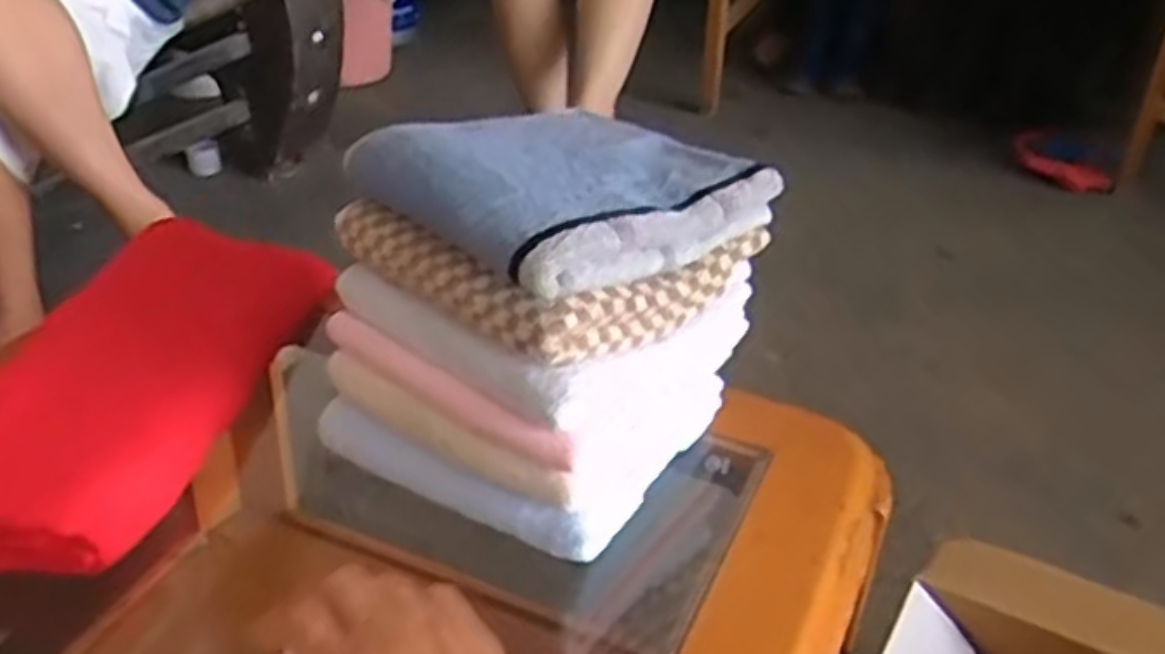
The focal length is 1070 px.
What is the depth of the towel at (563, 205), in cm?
59.3
